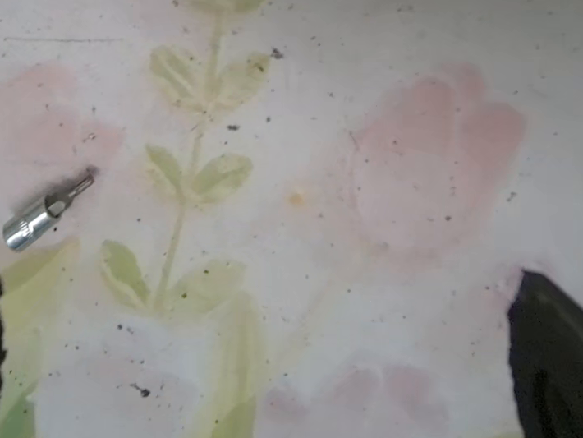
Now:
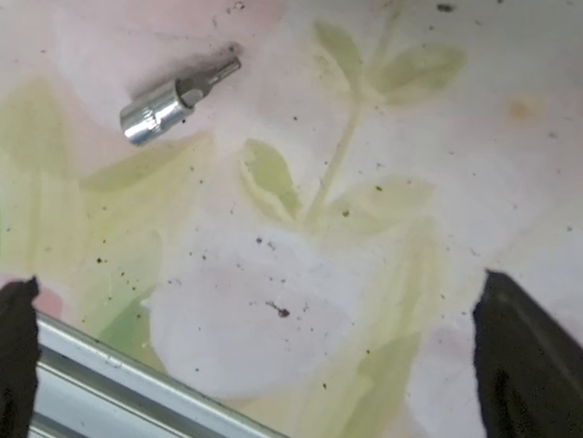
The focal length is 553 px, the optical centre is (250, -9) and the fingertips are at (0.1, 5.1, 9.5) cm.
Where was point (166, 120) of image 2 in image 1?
[38, 228]
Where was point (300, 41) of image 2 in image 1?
[136, 159]
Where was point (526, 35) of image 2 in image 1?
[290, 143]
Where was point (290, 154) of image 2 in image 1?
[137, 249]
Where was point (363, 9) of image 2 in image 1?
[177, 133]
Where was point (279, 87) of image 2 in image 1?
[124, 196]
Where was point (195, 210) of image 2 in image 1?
[68, 306]
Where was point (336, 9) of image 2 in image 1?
[159, 134]
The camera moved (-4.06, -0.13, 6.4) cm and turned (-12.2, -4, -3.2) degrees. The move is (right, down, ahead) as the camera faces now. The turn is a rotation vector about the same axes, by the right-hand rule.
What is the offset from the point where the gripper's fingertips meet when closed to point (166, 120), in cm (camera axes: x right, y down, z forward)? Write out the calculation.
Match in image 1: (38, 228)
Lens distortion: small
Without the rotation = (38, 228) rotated by (12.2, 4, 3.2) degrees = (84, 85)
Parallax in x = 84 - 166 = -82 px
Pixels from centre = 84 - 250 = -166 px
Depth = (focal length · move right - pixels from centre · move ahead) / parallax = (553 · (-4.06) - (-166) · 6.4) / (-82) = (-2245.18 - (-1062.4)) / (-82) = -1182.78 / (-82) = 14.4 cm
Right of the camera ≈ -2.2 cm
Down from the camera ≈ 3.2 cm
From the fingertips = (right, down, depth) - fingertips = (-2.2, 3.2, 14.4) - (0.1, 5.1, 9.5) = (-2.3, -1.9, 4.9) cm
Between the fingers? no
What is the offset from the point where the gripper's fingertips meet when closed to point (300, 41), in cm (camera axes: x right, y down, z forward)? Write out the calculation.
Match in image 1: (136, 159)
Lens distortion: small
Without the rotation = (136, 159) rotated by (12.2, 4, 3.2) degrees = (174, 30)
Parallax in x = 174 - 300 = -126 px
Pixels from centre = 174 - 250 = -76 px
Depth = (focal length · move right - pixels from centre · move ahead) / parallax = (553 · (-4.06) - (-76) · 6.4) / (-126) = (-2245.18 - (-486.4)) / (-126) = -1758.78 / (-126) = 14.0 cm
Right of the camera = (x - centre x) · depth / focal length = (300 - 250) · 14.0 / 553 = 1.3 cm
Down from the camera = (y - centre y) · depth / focal length = (41 - (-9)) · 14.0 / 553 = 1.3 cm
From the fingertips = (right, down, depth) - fingertips = (1.3, 1.3, 14.0) - (0.1, 5.1, 9.5) = (1.2, -3.8, 4.5) cm
Between the fingers? no
